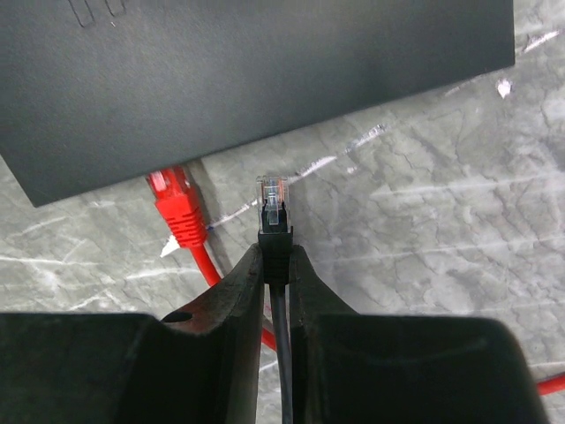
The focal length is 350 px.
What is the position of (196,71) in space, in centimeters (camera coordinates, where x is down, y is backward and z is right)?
(-4.0, -10.0, -2.7)

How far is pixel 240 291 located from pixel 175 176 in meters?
0.052

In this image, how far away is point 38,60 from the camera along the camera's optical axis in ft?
0.327

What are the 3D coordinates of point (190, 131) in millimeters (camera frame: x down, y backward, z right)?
(-24, -107, -30)

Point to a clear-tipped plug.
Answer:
(274,205)

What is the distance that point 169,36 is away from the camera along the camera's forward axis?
0.316 feet

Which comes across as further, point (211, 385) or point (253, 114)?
point (253, 114)

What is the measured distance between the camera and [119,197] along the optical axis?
0.471 ft

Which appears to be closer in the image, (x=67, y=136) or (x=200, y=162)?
(x=67, y=136)

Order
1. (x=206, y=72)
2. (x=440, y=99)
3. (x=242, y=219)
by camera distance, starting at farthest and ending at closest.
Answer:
(x=242, y=219) → (x=440, y=99) → (x=206, y=72)

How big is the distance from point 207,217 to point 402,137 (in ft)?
0.276

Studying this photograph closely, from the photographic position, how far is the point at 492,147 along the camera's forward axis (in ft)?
0.431

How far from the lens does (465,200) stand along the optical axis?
0.140m

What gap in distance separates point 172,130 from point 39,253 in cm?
10.2

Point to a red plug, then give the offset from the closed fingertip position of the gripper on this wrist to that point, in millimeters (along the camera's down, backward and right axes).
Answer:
(177,207), offset (-20, 23, -35)

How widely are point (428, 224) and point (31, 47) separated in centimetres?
14.9

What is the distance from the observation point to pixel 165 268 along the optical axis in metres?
0.157

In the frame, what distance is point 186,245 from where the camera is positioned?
0.135 metres

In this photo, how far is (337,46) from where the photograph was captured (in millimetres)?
97
